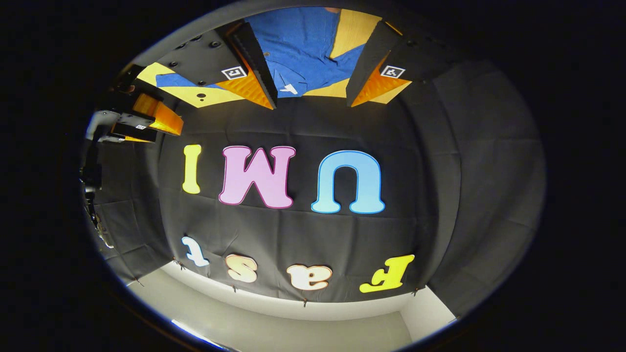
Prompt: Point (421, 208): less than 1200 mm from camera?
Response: Yes

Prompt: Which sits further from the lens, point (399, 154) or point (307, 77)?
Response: point (399, 154)

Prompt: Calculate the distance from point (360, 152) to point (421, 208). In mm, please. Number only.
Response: 467

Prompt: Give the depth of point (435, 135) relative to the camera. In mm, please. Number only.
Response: 636

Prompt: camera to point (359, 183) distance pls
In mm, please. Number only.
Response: 673

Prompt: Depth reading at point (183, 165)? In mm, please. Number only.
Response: 704

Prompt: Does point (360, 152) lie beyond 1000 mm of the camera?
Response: No

